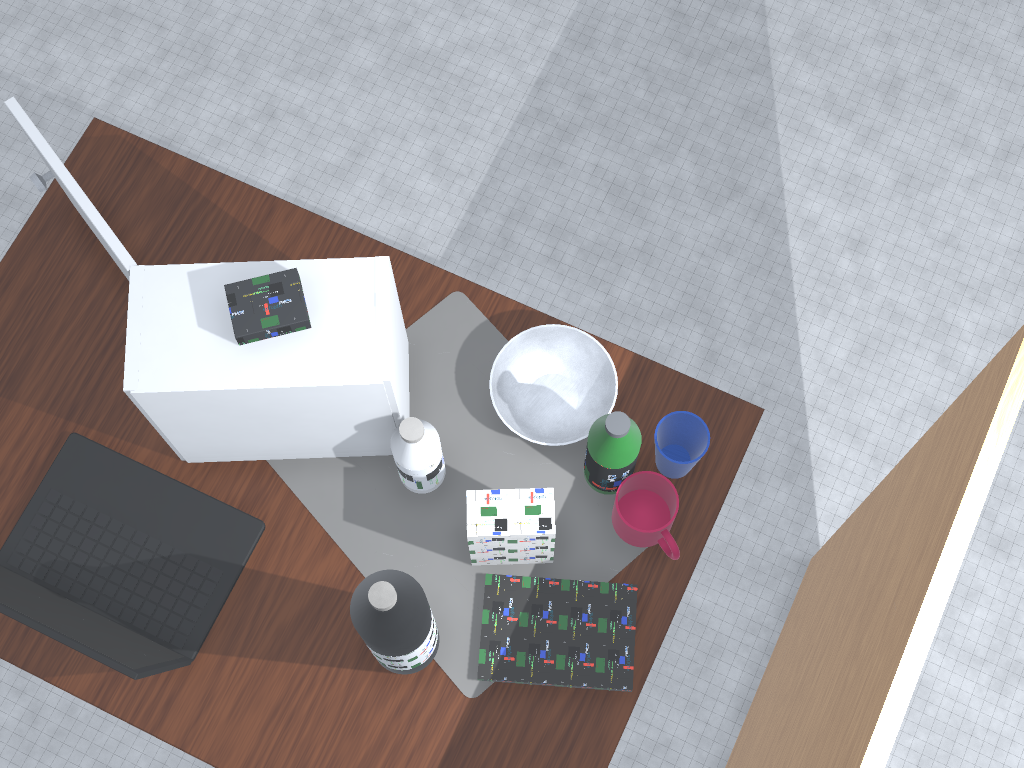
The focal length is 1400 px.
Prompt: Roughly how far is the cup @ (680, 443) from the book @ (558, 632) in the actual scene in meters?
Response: About 0.30 m, straight-line.

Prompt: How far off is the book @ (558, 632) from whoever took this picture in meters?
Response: It's about 1.79 m away.

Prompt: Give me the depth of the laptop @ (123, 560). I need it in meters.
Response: 1.83 m, roughly.

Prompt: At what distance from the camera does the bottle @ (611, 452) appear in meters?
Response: The camera is 1.72 m from the bottle @ (611, 452).

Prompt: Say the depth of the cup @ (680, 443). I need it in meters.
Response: Roughly 1.88 m.

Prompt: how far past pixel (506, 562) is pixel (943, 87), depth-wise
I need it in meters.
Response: Estimated 0.96 m.

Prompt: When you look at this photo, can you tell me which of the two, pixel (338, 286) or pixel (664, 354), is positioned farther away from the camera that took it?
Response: Pixel (664, 354) sits farther back.

